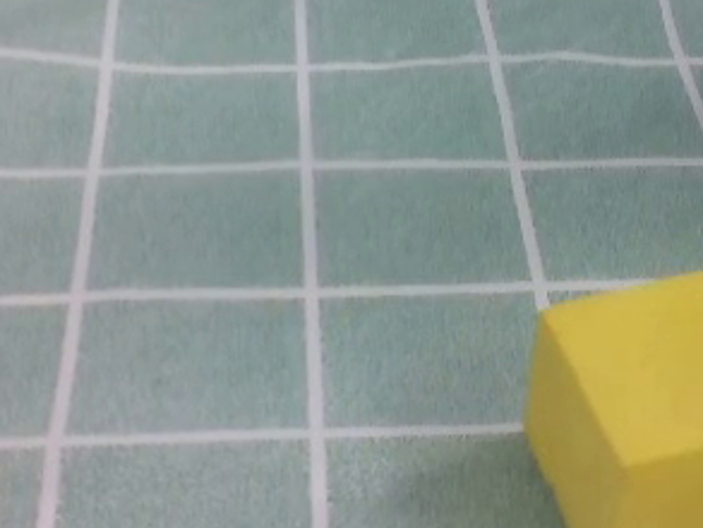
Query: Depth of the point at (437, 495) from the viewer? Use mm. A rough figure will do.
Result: 262 mm
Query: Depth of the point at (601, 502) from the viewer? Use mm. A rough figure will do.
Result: 236 mm
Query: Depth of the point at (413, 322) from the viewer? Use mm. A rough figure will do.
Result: 293 mm
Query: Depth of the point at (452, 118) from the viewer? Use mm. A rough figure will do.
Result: 340 mm
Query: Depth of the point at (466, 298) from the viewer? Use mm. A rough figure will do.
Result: 298 mm
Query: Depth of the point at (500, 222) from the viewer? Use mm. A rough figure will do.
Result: 315 mm
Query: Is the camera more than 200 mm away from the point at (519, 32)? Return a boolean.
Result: true
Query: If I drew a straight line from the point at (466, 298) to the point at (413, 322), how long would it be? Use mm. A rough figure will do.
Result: 13 mm
